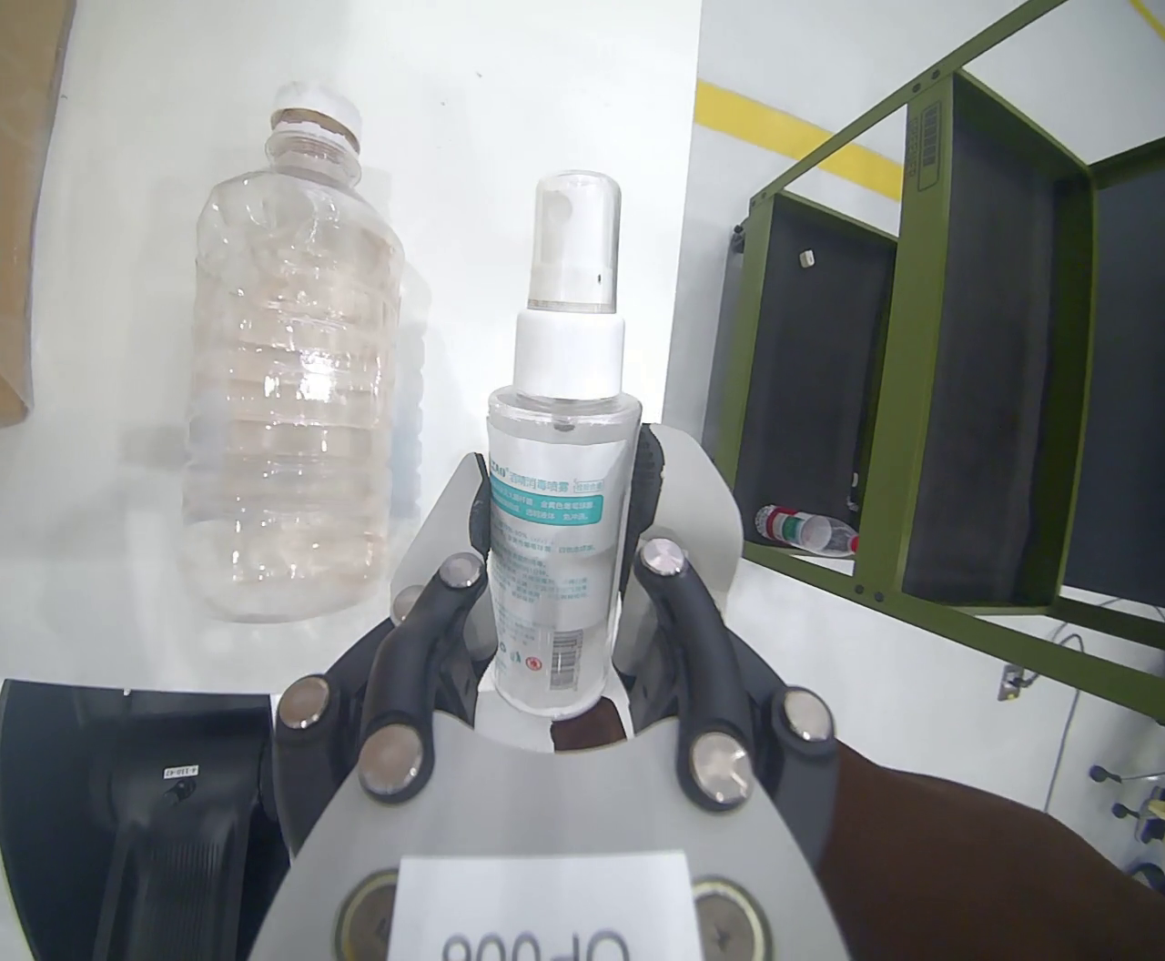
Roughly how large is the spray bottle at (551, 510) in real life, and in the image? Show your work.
Physical size ≈ 13.7 cm
Opposite edges: (527, 710), (594, 173)
Apparent size = sqrt((594 - 527)^2 + (710 - 173)^2) = 541 px
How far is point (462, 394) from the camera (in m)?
0.201
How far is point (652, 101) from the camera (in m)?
0.215
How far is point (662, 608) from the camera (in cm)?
8.0
